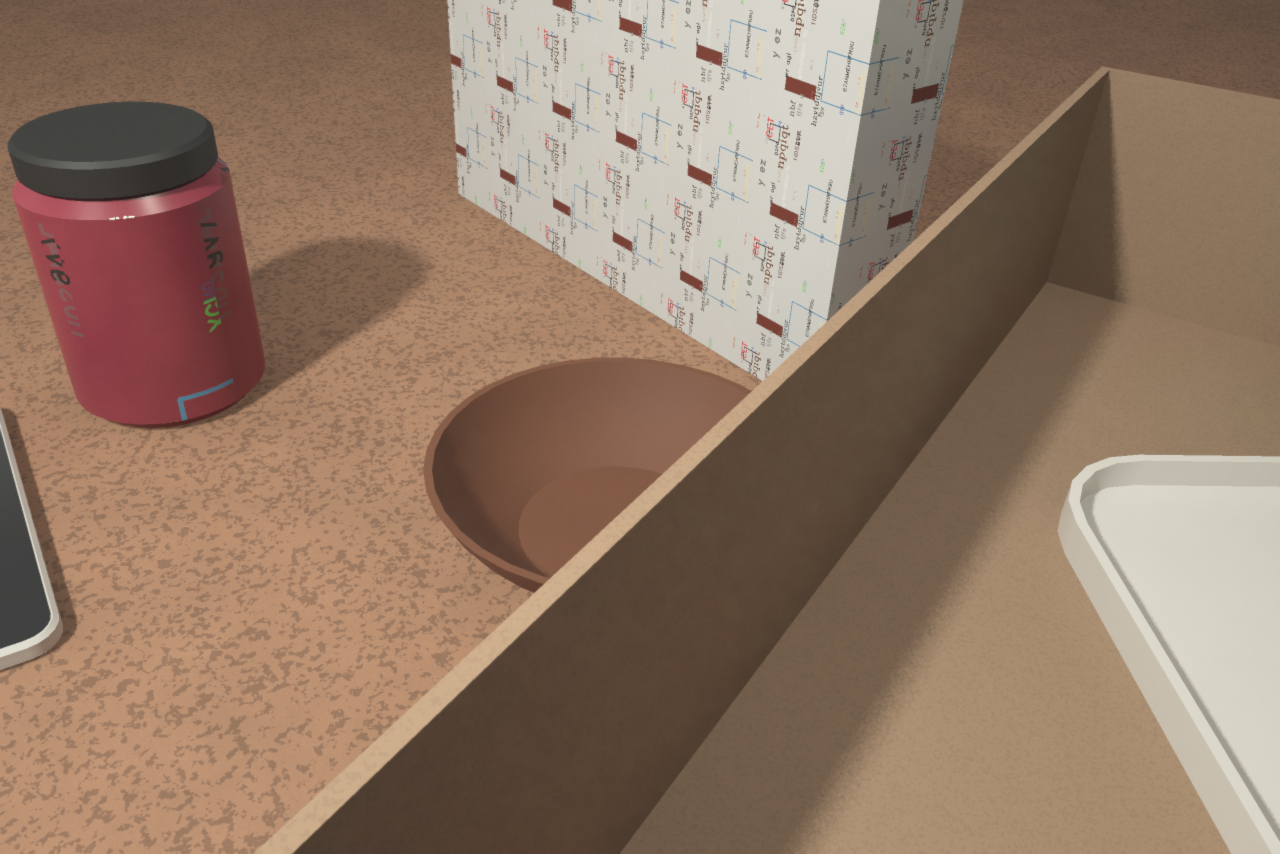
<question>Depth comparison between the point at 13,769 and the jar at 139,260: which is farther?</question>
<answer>The jar at 139,260 is further away.</answer>
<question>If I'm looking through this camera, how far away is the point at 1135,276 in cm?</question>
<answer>Its depth is about 55.8 cm.</answer>
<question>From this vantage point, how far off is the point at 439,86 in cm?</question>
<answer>I'd say 83.8 cm.</answer>
